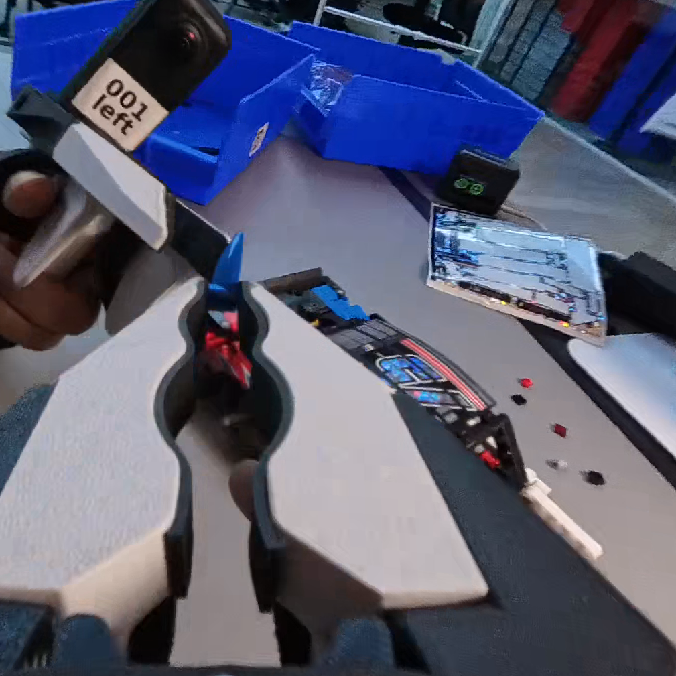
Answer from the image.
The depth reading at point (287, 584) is 7 cm.
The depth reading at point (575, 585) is 7 cm.
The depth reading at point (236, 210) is 50 cm.
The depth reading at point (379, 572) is 7 cm.
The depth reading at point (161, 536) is 7 cm.
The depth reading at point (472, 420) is 28 cm.
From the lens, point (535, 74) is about 522 cm away.
